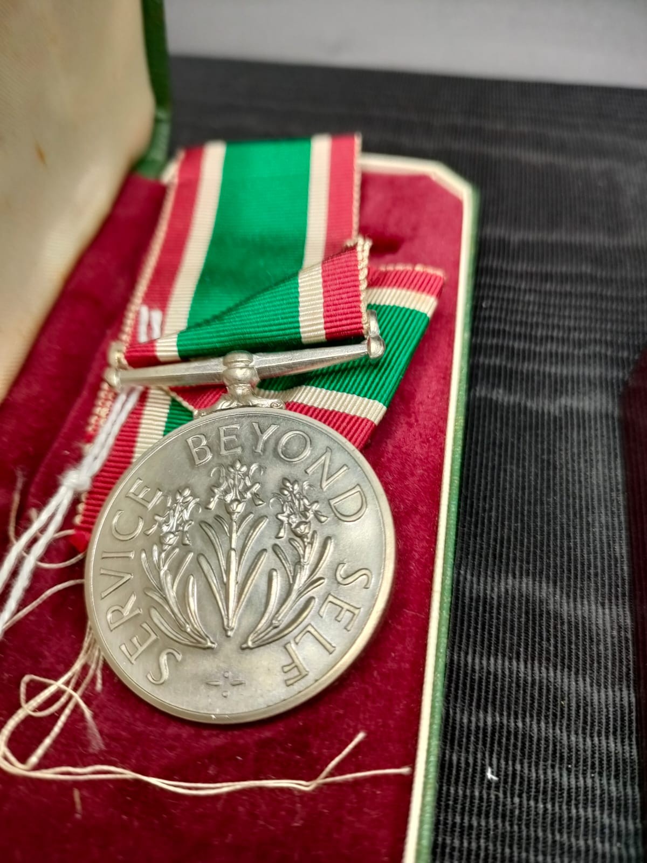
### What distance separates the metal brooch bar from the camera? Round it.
12 centimeters

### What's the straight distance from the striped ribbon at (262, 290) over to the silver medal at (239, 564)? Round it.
4 centimeters

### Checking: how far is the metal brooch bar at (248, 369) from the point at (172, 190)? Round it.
5 centimeters

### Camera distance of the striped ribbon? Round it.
14 centimeters

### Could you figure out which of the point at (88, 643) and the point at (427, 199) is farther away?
The point at (427, 199)

